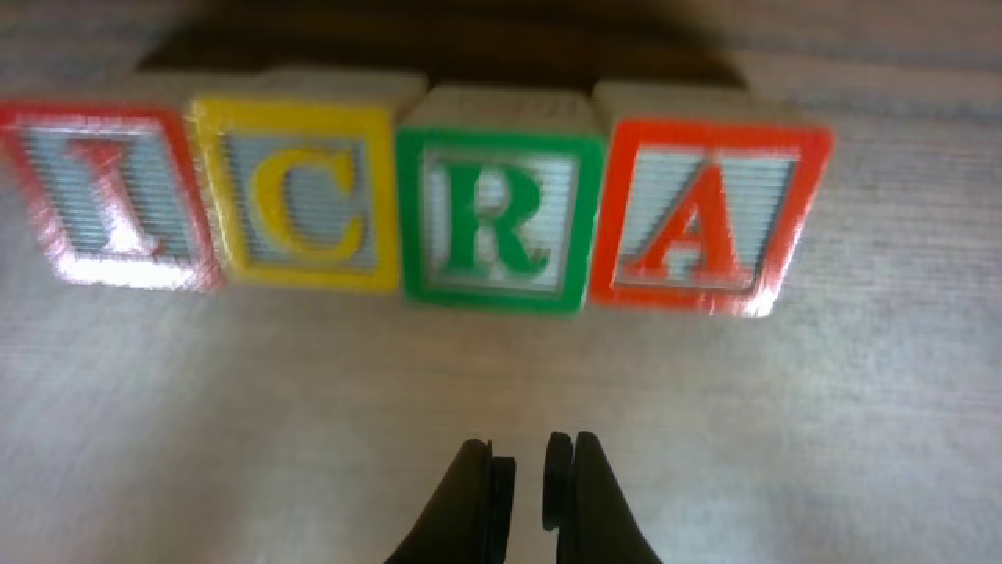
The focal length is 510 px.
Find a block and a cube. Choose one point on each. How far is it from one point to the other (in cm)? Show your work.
Block: pixel (717, 155), depth: about 6.7 cm
Cube: pixel (293, 133), depth: about 6.9 cm
Difference in the image plane: about 5.7 cm
Depth difference = 6.9 - 6.7 = 0.2 cm
Distance = sqrt(difference in the image plane^2 + depth difference^2) = sqrt(5.7^2 + 0.2^2) = 5.7 cm
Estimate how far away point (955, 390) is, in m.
0.124
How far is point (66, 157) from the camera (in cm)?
7.4
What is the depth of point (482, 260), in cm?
7.7
